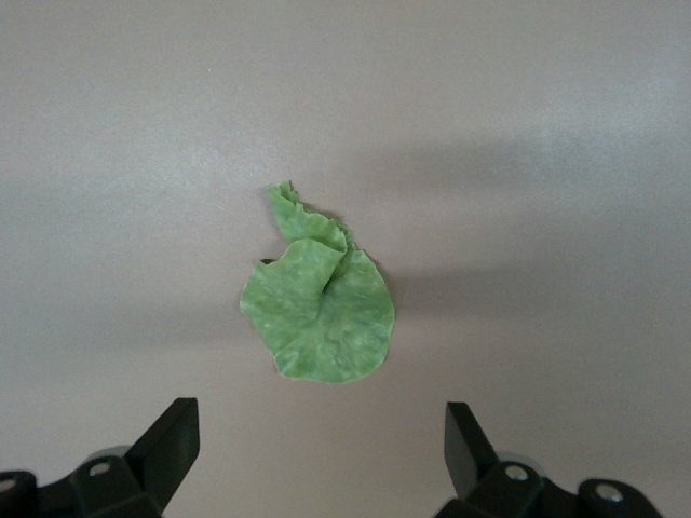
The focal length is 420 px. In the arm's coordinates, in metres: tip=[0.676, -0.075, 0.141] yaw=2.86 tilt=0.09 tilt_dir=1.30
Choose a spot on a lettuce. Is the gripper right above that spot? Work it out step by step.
Lettuce: at (320, 304)
Where the gripper would land: (334, 312)
Error right in the image: about -0.010 m
Error up in the image: about 0.007 m
Image right, in the arm's axes = (cos(yaw), sin(yaw)) = (cos(2.86), sin(2.86)) = (-0.961, 0.278)
Image up, in the arm's axes = (-sin(yaw), cos(yaw)) = (-0.278, -0.961)
Move = error right * image right + error up * image up = -0.010 * (-0.961, 0.278) + 0.007 * (-0.278, -0.961) = (0.008, -0.010) m
Target = tip + move = (0.676, -0.075) + (0.008, -0.010) = (0.684, -0.085) m
Length of the move = sqrt(0.008^2 + (-0.010)^2) = 0.013 m
Lined up (within 0.02 m)? 0.013 < 0.02, so yes
